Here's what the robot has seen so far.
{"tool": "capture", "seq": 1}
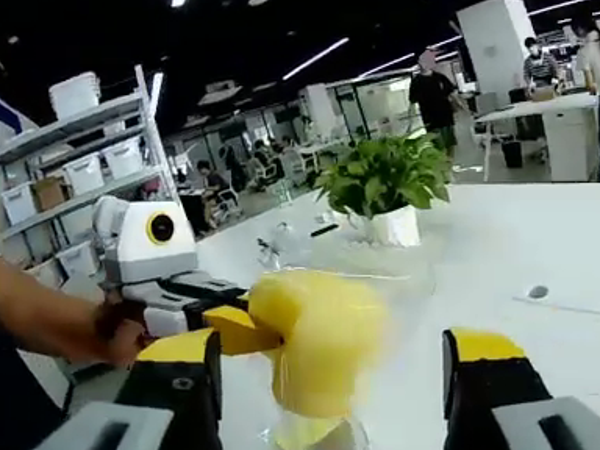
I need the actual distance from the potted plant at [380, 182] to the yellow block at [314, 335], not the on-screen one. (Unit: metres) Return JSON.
{"answer_m": 0.7}
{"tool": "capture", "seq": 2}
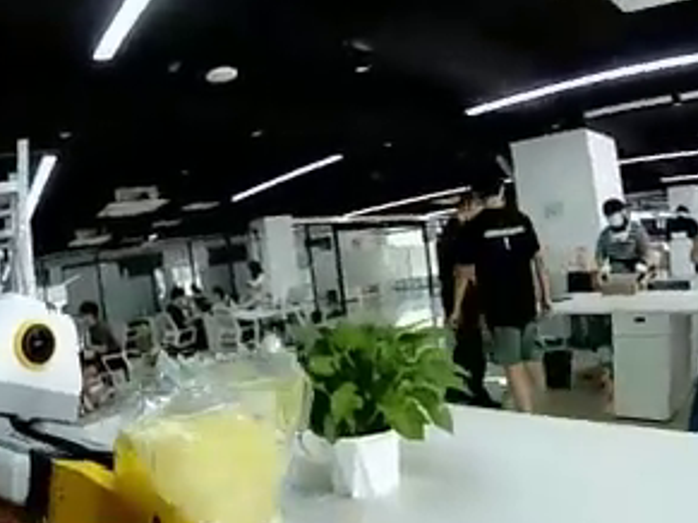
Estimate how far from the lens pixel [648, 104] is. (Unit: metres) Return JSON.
{"answer_m": 4.1}
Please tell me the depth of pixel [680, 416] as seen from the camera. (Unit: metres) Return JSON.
{"answer_m": 2.7}
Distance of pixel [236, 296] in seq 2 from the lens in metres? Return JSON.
{"answer_m": 6.1}
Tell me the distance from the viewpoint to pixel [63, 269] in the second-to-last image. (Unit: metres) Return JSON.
{"answer_m": 2.0}
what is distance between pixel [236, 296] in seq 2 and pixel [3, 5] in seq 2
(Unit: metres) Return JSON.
{"answer_m": 4.5}
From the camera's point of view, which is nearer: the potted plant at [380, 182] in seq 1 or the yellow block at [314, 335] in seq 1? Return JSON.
{"answer": "yellow block"}
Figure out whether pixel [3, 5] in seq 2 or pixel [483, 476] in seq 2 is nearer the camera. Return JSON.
{"answer": "pixel [483, 476] in seq 2"}
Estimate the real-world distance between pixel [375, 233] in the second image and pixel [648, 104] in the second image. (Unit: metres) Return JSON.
{"answer_m": 3.3}
